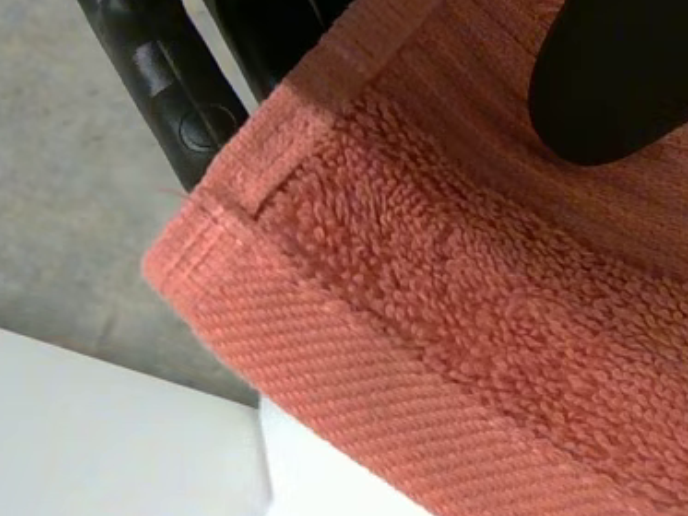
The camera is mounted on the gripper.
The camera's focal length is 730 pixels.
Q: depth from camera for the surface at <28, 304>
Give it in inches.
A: 23.9 inches
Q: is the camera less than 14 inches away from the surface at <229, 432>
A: no
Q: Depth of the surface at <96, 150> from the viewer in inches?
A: 22.8 inches
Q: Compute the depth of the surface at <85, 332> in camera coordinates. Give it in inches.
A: 24.6 inches
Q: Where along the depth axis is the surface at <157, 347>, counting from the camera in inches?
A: 25.2 inches
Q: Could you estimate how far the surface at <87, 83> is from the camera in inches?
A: 22.2 inches
